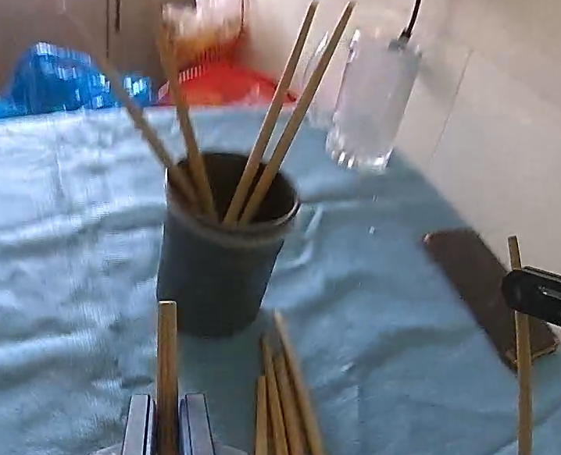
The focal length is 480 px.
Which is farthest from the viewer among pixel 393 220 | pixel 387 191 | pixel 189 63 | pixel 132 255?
pixel 189 63

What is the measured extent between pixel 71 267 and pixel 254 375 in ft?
0.524

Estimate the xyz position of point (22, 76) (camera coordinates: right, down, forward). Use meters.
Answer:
(-0.484, -0.314, 0.811)

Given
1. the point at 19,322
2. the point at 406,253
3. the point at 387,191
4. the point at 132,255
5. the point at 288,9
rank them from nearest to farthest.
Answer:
the point at 19,322
the point at 132,255
the point at 406,253
the point at 387,191
the point at 288,9

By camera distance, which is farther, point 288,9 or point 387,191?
point 288,9

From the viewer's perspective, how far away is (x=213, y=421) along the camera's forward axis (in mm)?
271

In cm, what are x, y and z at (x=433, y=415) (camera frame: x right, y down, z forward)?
(11.5, 12.8, 31.5)

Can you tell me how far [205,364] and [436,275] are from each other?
24.6 cm

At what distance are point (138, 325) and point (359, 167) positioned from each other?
0.345 m

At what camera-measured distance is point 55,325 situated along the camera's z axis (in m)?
0.291

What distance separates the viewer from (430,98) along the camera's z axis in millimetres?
728

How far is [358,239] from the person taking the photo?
1.477ft

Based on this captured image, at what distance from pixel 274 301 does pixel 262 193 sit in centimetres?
9.5

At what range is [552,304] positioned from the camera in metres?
0.181

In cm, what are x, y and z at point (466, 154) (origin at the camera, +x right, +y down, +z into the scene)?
(28.2, -11.3, 68.0)

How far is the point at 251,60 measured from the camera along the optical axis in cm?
125.8

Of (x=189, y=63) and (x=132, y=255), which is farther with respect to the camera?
(x=189, y=63)

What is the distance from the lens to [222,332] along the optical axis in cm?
31.8

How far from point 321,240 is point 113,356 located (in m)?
0.217

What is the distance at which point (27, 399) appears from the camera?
244mm

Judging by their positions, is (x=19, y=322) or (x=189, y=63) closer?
(x=19, y=322)

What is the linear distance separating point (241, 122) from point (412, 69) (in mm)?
220

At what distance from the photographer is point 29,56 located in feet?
2.672
